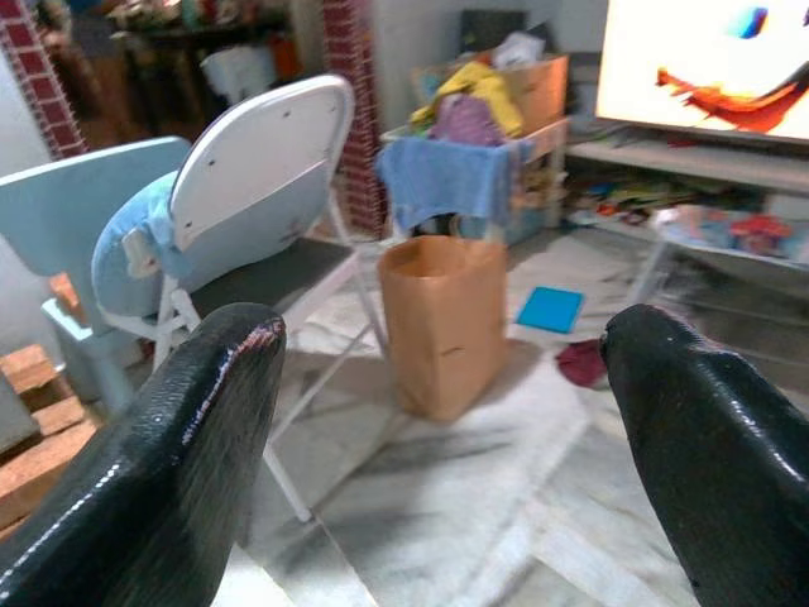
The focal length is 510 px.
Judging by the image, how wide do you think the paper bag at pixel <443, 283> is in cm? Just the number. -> 26.6
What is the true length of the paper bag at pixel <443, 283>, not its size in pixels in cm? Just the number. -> 42.1
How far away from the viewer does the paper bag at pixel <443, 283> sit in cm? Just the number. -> 100.2
